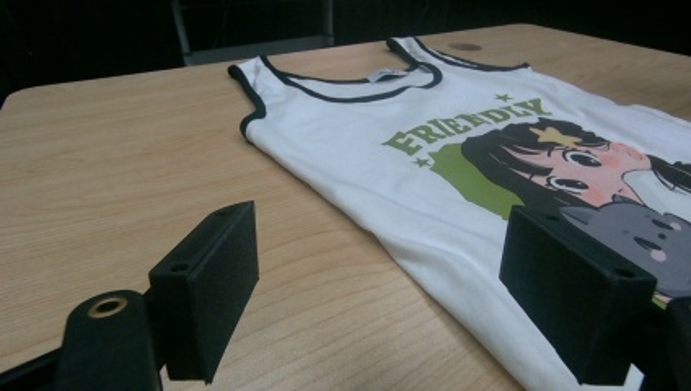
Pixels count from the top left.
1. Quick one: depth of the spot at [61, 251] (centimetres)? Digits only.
17.7
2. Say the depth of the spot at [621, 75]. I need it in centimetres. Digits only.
42.2
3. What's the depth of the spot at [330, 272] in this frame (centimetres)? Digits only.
16.9
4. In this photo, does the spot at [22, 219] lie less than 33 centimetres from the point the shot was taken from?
Yes.
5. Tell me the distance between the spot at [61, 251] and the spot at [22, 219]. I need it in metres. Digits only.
0.046
